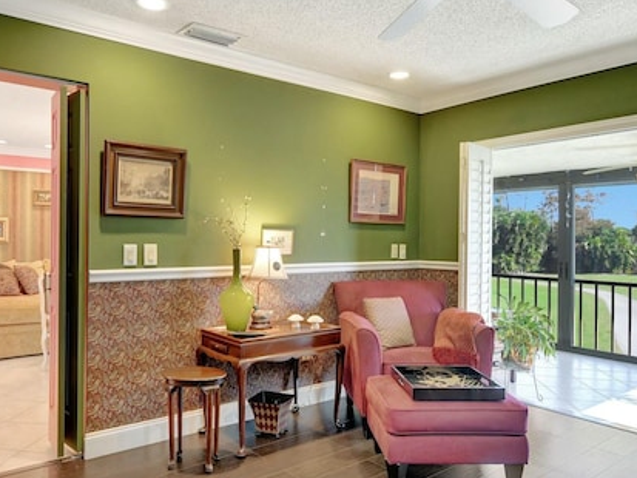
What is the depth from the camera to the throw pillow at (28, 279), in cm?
619.9
